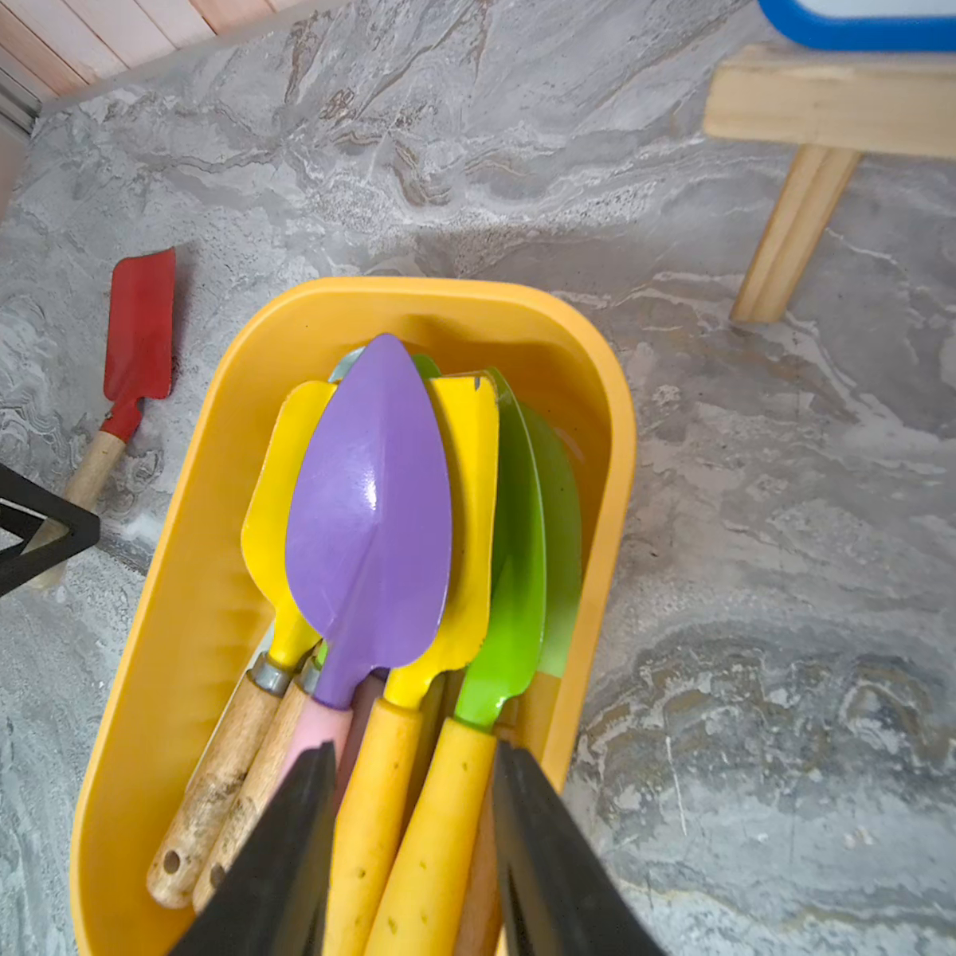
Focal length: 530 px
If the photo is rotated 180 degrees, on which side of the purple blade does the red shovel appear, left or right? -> right
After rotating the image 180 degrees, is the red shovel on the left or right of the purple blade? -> right
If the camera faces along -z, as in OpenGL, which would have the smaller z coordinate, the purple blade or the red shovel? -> the red shovel
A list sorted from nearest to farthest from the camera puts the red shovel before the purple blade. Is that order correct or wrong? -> wrong
